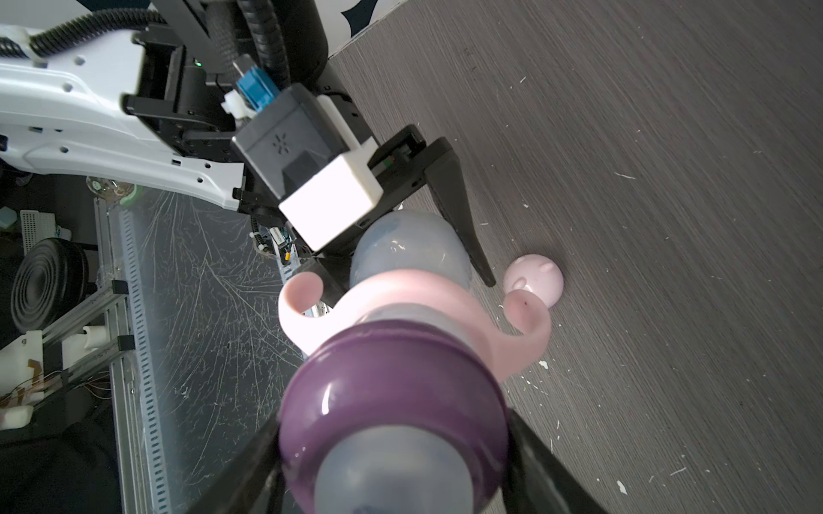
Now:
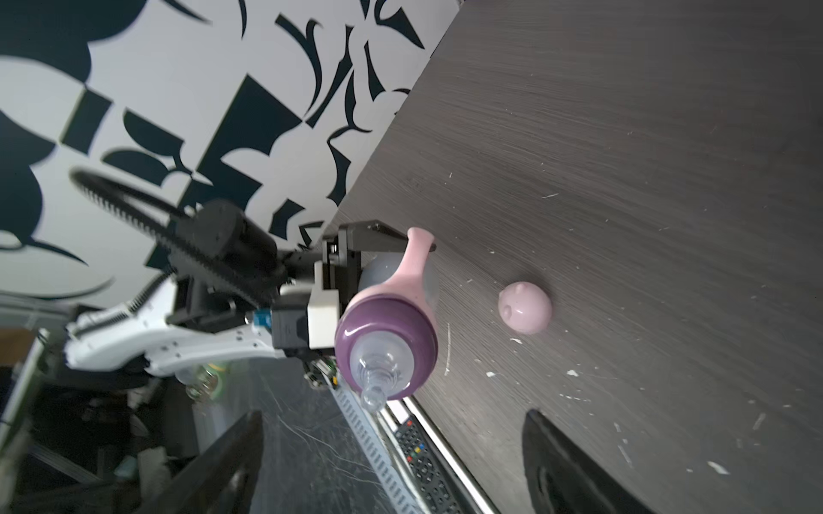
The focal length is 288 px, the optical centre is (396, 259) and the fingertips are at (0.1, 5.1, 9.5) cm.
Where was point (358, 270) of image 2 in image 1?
[416, 181]
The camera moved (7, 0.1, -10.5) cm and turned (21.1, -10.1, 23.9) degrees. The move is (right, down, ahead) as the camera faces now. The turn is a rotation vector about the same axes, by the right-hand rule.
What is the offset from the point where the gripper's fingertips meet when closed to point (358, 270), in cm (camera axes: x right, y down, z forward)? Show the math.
Same point in image 1: (416, 181)
Lens distortion: small
Without the rotation = (416, 181) rotated by (-21.1, 10.1, -23.9) degrees = (454, 274)
Disparity in x = 454 - 358 = 96 px
Pixels from centre = 454 - 396 = 58 px
Depth = (focal length * move right - pixels from centre * move ahead) / disparity = (288 * 7 - 58 * (-10.5)) / 96 = (2016 - (-609)) / 96 = 2625 / 96 = 27.3 cm
Right of the camera = (x - centre x) * depth / focal length = (358 - 396) * 27.3 / 288 = -3.6 cm
Down from the camera = (y - centre y) * depth / focal length = (270 - 259) * 27.3 / 288 = 1.0 cm
From the fingertips = (right, down, depth) - fingertips = (-3.6, 1.0, 27.3) - (0.1, 5.1, 9.5) = (-3.7, -4.1, 17.8) cm
If I closed now, would that point be between the fingertips? no
